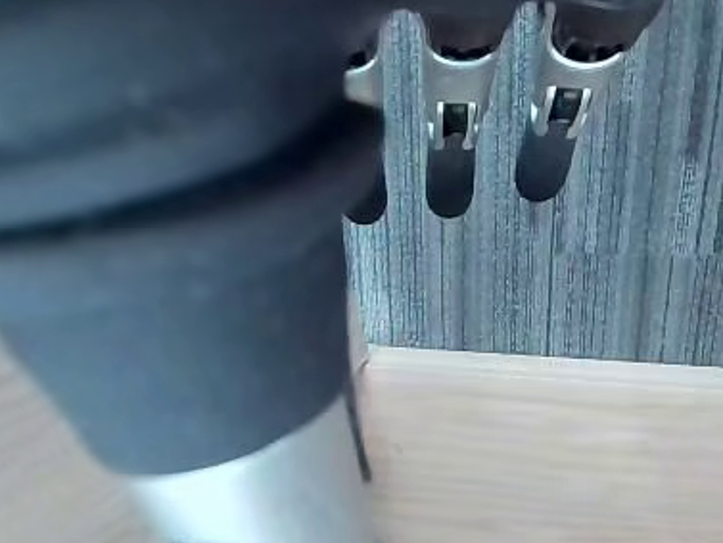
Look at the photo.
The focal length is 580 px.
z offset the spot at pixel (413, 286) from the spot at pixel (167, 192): 59.4 centimeters
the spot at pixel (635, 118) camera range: 54.4 centimeters
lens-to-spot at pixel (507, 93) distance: 57.3 centimeters
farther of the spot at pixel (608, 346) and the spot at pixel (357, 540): the spot at pixel (608, 346)
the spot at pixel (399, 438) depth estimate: 61.4 centimeters
